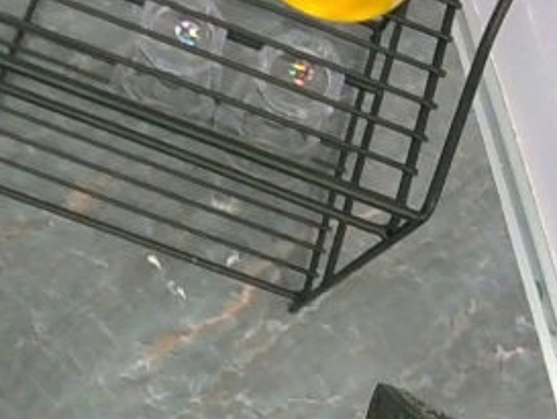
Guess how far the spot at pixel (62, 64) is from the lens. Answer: 482 mm
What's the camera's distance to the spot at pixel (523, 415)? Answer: 503 mm
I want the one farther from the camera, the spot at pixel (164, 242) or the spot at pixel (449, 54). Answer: the spot at pixel (449, 54)
